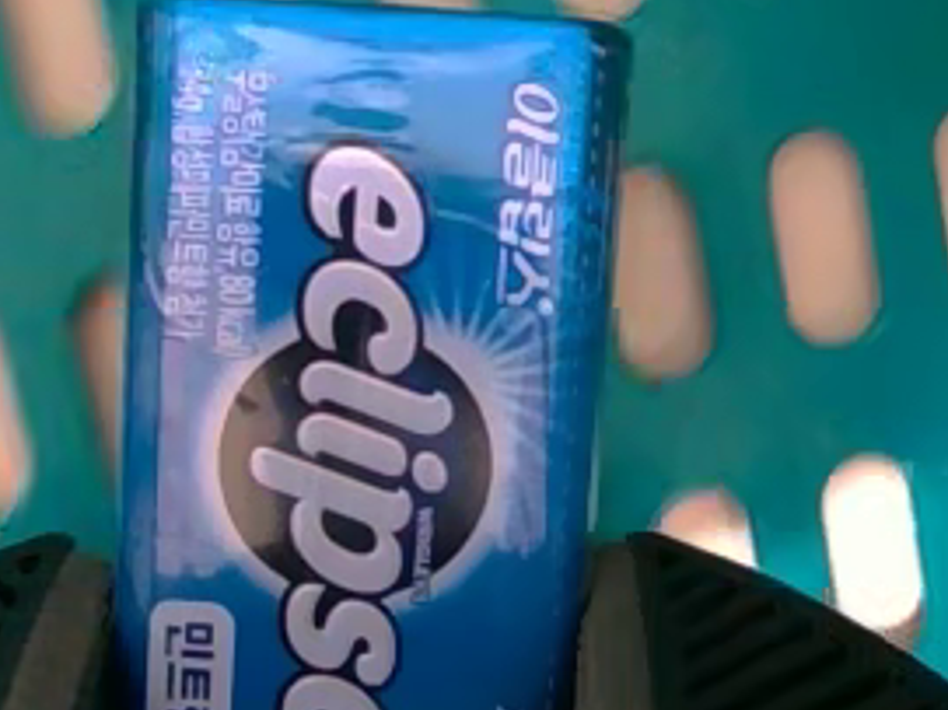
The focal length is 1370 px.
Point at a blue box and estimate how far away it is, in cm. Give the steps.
Location: (372, 187)
Endpoints: (123, 461), (584, 488)
Apparent span = √((584 − 123)² + (488 − 461)²) = 462 px
True span ≈ 3.8 cm
Depth = focal length × true span / apparent span = 1370 × 3.8 / 462 = 11.3 cm
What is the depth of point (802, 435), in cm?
14.7
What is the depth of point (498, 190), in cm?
10.7
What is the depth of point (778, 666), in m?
0.10
